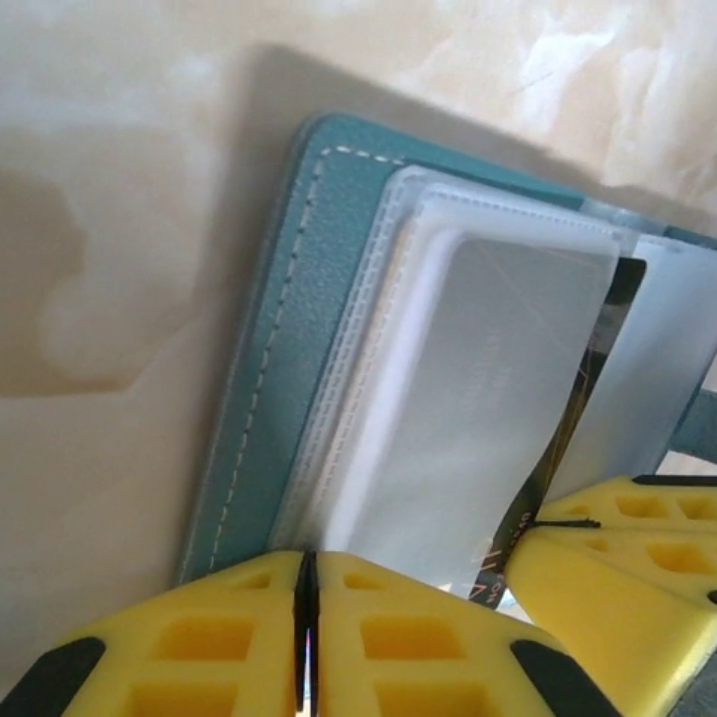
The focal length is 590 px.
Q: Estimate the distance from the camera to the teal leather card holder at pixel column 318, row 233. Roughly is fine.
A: 3 inches.
